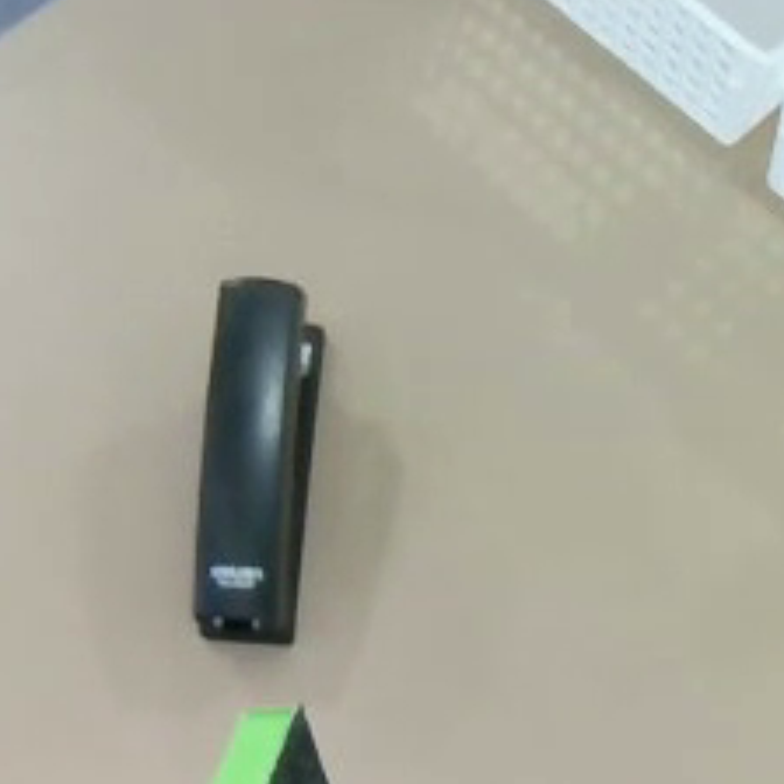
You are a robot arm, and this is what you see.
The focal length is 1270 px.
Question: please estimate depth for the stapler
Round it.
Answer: 0.40 m

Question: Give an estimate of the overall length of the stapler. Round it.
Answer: 0.12 m

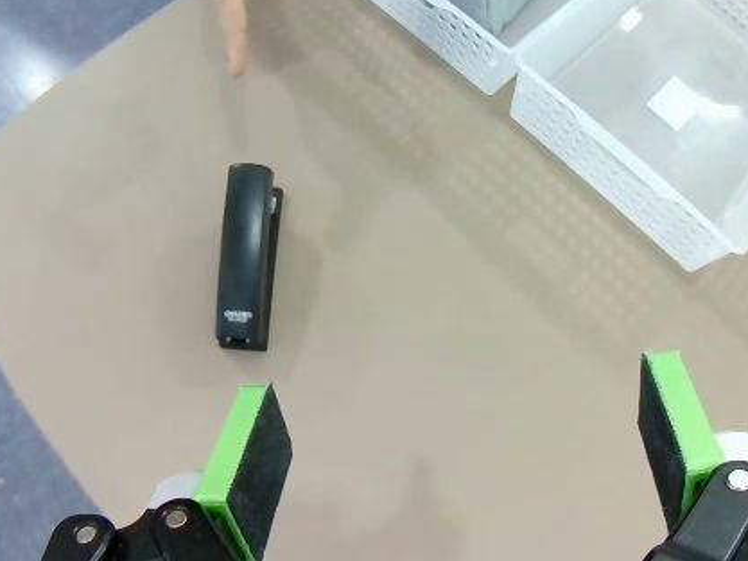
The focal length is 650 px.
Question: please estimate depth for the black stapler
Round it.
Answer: 0.40 m

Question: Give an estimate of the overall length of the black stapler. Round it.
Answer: 0.12 m

